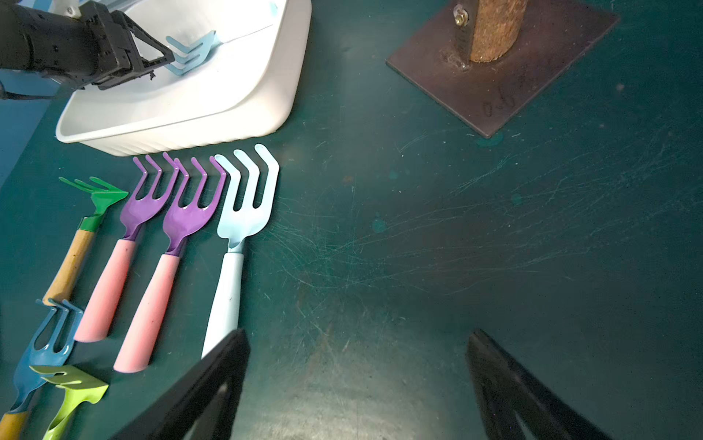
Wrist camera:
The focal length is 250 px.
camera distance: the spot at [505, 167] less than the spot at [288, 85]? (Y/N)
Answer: Y
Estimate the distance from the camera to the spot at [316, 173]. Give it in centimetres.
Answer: 26.2 cm
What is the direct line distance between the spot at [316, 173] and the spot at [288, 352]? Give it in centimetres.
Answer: 15.9 cm
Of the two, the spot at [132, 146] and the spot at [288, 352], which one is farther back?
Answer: The spot at [132, 146]
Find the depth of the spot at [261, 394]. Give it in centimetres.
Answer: 20.2 cm
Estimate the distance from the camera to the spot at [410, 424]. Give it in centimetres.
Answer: 16.5 cm
